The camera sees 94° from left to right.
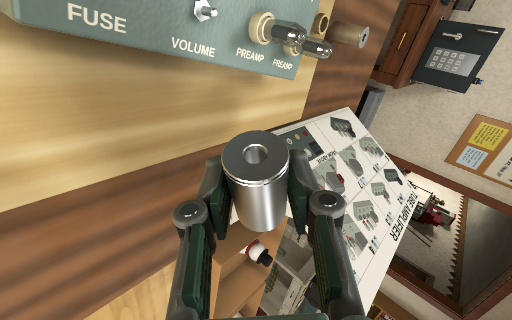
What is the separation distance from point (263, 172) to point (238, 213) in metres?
0.048

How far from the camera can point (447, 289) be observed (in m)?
3.594

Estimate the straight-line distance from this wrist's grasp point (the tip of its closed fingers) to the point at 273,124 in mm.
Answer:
283

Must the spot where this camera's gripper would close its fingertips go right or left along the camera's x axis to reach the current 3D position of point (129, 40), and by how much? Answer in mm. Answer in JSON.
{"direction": "left", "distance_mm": 80}

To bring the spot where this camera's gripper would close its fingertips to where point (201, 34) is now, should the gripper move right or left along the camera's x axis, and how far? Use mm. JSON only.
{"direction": "left", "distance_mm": 43}

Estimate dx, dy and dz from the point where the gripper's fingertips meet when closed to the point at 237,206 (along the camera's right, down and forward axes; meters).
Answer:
(-0.012, 0.014, 0.003)

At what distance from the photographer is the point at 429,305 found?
7.829 ft

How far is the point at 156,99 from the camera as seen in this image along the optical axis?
0.228m

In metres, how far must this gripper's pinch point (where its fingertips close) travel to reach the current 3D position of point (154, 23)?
0.123

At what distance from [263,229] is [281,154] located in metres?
0.058

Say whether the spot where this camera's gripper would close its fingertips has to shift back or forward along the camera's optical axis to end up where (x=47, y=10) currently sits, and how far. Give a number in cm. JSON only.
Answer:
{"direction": "back", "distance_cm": 1.9}

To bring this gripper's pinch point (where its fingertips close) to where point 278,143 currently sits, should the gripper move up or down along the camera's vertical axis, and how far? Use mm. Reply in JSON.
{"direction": "up", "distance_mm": 22}

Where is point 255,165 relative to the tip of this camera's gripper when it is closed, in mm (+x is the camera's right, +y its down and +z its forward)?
(-1, -10, -21)

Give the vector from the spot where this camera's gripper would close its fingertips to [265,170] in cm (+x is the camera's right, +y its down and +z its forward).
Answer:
(0.3, -0.8, -2.3)

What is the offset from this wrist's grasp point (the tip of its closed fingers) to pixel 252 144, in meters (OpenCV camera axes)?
(-0.003, -0.021, -0.012)

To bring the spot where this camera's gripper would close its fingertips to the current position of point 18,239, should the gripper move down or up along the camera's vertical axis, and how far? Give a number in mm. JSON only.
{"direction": "down", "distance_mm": 55}

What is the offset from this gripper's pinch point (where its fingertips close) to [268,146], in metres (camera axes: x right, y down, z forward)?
(0.005, -0.020, -0.014)

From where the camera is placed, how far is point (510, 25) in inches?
60.52

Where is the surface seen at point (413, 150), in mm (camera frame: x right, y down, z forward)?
(1381, -83, 2095)

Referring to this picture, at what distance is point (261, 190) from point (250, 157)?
3.4 cm
